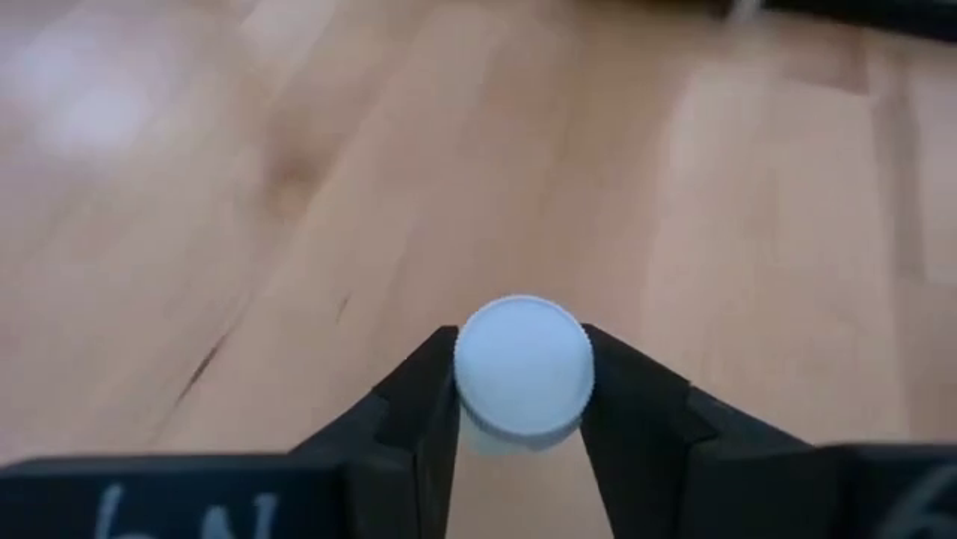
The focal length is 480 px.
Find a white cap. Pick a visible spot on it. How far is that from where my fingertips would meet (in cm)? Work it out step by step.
Where the fingertips would meet: at (520, 346), depth ≈ 10.9 cm
White cap: at (524, 345), depth ≈ 9.1 cm
Forward = object depth - fingertip depth = 9.1 - 10.9 = -1.8 cm
Right of the fingertips ≈ -0.1 cm
Down from the fingertips ≈ -0.3 cm
Total distance = √(forward² + right² + down²) = √((-1.8)² + (-0.1)² + (-0.3)²) = 1.8 cm
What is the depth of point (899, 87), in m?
0.24
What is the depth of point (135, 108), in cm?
23.3
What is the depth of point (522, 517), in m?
0.15
